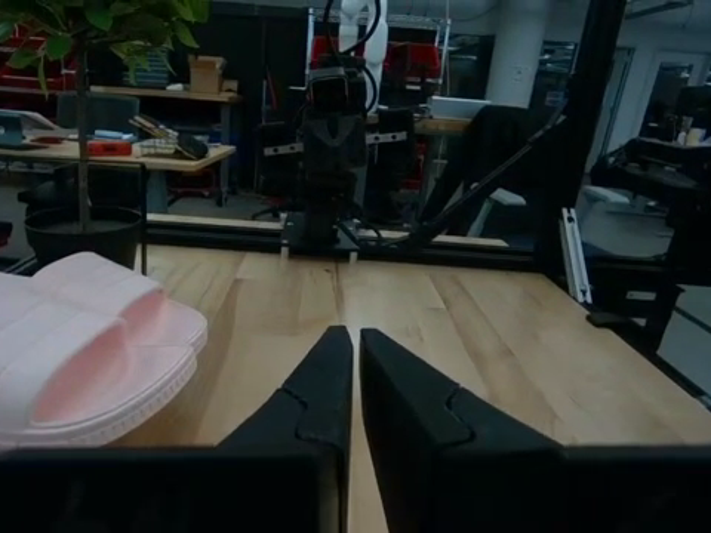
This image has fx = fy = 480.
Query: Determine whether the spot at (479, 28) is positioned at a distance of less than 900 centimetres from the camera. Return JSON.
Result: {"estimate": true}
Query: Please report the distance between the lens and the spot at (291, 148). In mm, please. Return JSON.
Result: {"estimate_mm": 583}
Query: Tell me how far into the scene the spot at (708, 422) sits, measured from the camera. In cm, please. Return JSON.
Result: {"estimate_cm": 45.4}
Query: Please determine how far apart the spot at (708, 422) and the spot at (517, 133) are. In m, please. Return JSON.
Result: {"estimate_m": 2.150}
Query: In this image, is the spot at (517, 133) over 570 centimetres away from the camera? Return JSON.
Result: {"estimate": false}
